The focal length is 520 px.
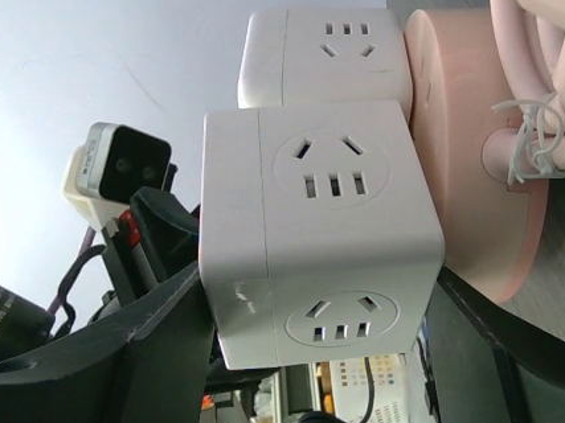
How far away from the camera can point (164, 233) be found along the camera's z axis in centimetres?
24.9

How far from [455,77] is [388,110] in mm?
22

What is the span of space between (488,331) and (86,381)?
0.064m

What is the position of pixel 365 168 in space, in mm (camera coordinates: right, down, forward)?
(22, -11, 132)

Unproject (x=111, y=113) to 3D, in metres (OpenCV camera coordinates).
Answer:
(-0.157, -0.092, 0.496)

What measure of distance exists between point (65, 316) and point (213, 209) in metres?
0.209

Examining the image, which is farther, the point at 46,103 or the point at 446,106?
the point at 46,103

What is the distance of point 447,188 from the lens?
129 millimetres

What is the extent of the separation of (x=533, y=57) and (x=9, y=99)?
481 mm

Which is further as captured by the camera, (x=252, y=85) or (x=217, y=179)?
(x=252, y=85)

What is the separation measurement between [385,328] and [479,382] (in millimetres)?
61

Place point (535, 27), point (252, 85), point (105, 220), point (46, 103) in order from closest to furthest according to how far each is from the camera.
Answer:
point (535, 27) < point (252, 85) < point (105, 220) < point (46, 103)

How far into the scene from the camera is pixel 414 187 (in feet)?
0.418

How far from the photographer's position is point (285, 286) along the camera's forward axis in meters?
0.122

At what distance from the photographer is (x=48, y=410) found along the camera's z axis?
0.191 feet

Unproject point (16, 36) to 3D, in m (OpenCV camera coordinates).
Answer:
(-0.216, -0.143, 0.442)

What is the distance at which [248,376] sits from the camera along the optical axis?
232mm

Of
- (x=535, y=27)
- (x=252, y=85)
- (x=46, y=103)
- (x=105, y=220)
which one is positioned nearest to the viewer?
(x=535, y=27)

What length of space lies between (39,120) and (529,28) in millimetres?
480

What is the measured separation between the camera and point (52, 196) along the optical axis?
56.8 cm

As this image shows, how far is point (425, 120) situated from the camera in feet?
0.473

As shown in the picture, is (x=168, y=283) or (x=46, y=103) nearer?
(x=168, y=283)

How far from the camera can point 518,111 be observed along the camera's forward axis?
123 mm
